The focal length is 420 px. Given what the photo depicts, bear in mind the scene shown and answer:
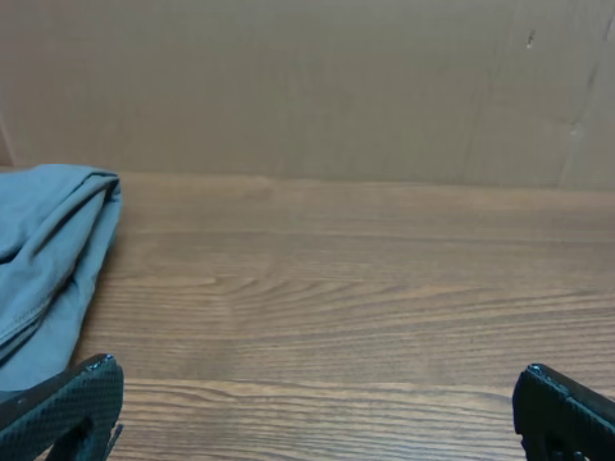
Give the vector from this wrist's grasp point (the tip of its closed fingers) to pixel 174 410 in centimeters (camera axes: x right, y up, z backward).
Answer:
(-9.1, -8.7, -18.5)

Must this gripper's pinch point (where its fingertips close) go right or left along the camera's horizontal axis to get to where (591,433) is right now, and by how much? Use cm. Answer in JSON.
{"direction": "right", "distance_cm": 4.6}

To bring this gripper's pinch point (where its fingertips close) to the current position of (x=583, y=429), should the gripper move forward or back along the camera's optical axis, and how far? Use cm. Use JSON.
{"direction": "back", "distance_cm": 2.5}

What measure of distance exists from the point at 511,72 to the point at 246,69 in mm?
353

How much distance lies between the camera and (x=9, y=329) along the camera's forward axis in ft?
0.885

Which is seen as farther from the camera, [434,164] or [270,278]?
[434,164]

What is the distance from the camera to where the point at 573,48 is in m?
0.528

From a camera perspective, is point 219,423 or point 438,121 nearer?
point 219,423

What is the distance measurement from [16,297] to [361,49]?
0.461m

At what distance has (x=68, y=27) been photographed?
534 mm

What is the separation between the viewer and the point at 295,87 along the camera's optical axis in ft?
1.844

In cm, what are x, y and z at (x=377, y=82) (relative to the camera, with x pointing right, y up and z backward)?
(9.4, 19.9, -55.6)

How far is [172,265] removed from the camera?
1.393 feet

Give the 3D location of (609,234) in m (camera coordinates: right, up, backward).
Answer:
(0.373, -0.006, -0.497)

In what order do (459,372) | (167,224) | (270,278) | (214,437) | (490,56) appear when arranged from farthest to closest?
(490,56), (167,224), (270,278), (459,372), (214,437)

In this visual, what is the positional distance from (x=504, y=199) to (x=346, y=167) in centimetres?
23.0

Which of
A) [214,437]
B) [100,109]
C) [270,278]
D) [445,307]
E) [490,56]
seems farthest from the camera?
[100,109]

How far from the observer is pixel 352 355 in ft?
1.065

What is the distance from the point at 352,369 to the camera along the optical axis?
1.027ft

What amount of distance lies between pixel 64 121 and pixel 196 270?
351 mm

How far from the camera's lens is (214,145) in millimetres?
606

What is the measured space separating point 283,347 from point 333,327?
0.154 feet

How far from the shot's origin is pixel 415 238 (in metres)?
0.481

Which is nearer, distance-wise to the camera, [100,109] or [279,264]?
[279,264]

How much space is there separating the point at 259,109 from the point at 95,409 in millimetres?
533

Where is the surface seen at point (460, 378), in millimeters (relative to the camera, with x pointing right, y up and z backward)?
(115, -111, -306)

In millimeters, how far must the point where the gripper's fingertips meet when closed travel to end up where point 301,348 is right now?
243
